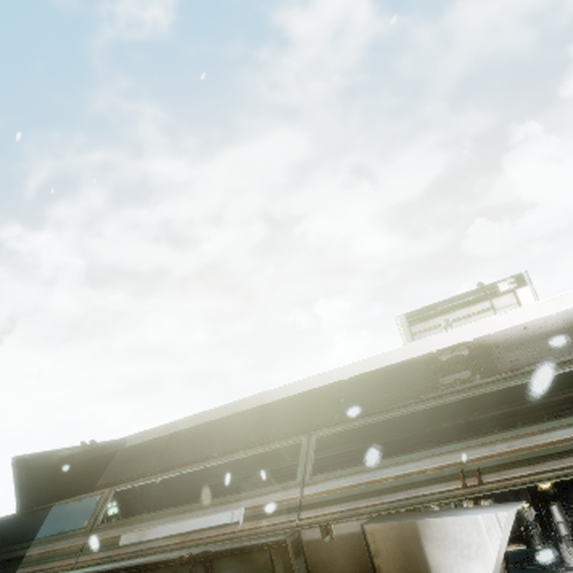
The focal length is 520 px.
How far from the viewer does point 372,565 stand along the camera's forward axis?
4772mm

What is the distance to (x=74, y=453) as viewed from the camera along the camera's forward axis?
11.1m

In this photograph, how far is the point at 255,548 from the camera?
5.48 m

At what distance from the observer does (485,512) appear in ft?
13.3

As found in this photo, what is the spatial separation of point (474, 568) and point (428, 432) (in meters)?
7.99

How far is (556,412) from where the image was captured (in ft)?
35.9

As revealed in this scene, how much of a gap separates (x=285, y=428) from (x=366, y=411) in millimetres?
1374

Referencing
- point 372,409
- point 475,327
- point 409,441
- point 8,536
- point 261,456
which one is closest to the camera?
point 372,409

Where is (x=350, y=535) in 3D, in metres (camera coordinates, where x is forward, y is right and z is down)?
(5.25, 0.64, 2.57)

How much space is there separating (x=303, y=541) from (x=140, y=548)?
7.98 ft

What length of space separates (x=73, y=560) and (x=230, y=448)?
8.82ft

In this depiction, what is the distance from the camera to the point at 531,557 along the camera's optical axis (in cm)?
1094

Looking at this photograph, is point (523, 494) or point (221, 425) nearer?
point (221, 425)

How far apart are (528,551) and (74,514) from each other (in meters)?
9.56

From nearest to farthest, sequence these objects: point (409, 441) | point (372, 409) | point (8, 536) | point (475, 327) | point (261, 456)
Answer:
point (372, 409) → point (475, 327) → point (8, 536) → point (409, 441) → point (261, 456)

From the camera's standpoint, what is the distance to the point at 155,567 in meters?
6.04

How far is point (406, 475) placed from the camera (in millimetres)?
5386

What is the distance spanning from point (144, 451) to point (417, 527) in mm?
6584

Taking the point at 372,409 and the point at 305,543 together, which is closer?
the point at 305,543

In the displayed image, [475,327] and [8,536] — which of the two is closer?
[475,327]

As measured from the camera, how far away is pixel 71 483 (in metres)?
10.0

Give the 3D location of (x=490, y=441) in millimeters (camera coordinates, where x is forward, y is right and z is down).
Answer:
(5189, 2026, 1587)

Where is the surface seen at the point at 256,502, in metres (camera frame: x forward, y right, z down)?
(6.17, -0.37, 2.65)
